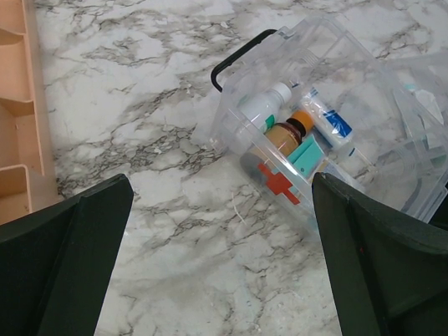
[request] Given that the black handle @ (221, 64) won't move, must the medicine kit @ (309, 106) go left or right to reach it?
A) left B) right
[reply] A
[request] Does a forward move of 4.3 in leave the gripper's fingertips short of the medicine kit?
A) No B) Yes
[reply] B
